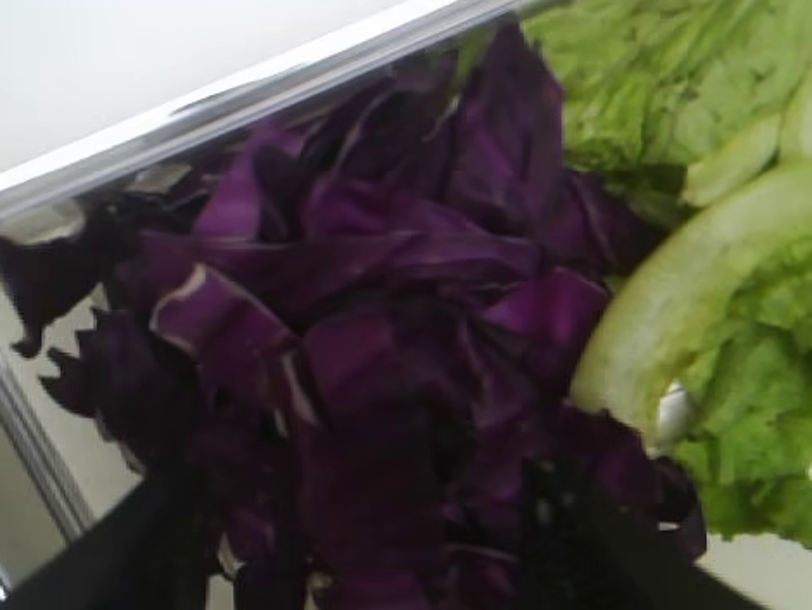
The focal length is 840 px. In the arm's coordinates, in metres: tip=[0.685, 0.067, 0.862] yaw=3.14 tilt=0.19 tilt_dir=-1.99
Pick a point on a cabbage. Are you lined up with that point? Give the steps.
Cabbage: pixel (374, 332)
Going straight down, the gripper lands at: (350, 458)
Gap right in the image: about 0.004 m
Gap up in the image: about 0.023 m
Image right, in the arm's axes = (cos(yaw), sin(yaw)) = (cos(3.14), sin(3.14)) = (-1.000, 0.002)
Image up, in the arm's axes = (-sin(yaw), cos(yaw)) = (-0.002, -1.000)
Move = gap right * image right + gap up * image up = 0.004 * (-1.000, 0.002) + 0.023 * (-0.002, -1.000) = (-0.004, -0.023) m
Target = tip + move = (0.685, 0.067) + (-0.004, -0.023) = (0.681, 0.044) m
Distance to move = sqrt((-0.004)^2 + (-0.023)^2) = 0.023 m
Lined up (within 0.02 m)? 0.023 >= 0.02, so no
